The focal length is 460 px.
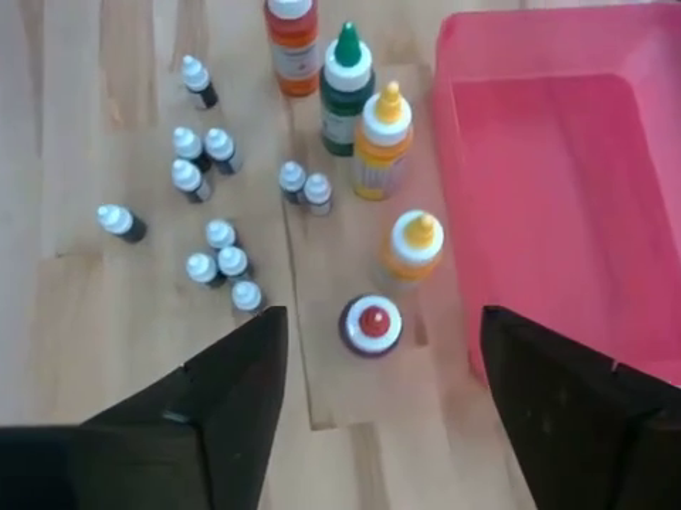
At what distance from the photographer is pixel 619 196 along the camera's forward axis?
34.5 centimetres

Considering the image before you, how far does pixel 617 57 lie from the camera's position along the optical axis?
0.36 metres

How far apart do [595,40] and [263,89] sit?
25.4cm

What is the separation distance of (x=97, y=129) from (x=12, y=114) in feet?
0.22

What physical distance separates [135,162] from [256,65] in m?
0.12

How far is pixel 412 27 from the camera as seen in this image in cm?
38.1

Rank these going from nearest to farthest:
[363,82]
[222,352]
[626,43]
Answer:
[222,352] → [363,82] → [626,43]

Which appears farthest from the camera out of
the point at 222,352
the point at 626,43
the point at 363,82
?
the point at 626,43

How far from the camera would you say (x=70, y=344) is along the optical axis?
1.036ft

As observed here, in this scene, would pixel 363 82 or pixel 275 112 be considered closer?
pixel 363 82

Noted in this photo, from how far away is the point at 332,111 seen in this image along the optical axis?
294mm

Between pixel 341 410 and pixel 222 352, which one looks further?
pixel 341 410

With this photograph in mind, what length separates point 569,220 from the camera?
0.34 metres

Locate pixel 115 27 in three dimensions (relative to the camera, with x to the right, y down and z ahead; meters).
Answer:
(-0.183, -0.186, 0.377)

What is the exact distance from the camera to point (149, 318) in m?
0.32

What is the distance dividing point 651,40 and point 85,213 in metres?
0.44

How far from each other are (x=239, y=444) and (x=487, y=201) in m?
0.31

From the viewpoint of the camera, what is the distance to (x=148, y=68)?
36.8 cm

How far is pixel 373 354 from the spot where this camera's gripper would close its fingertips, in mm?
124

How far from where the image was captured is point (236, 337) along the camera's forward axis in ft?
0.28

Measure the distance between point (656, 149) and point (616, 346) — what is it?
0.531 ft

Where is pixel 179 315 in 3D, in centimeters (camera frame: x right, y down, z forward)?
(-11.1, 4.2, 32.1)

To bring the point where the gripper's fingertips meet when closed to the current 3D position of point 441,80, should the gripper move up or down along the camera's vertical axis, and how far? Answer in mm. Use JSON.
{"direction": "up", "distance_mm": 143}

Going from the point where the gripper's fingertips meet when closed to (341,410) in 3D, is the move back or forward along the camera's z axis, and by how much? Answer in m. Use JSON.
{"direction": "forward", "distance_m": 0.198}

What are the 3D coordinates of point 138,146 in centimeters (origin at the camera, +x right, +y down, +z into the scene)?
(-15.3, -8.2, 35.2)

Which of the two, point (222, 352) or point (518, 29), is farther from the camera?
point (518, 29)

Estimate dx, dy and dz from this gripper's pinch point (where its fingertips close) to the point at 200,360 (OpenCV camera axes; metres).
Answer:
(-0.036, -0.001, -0.033)
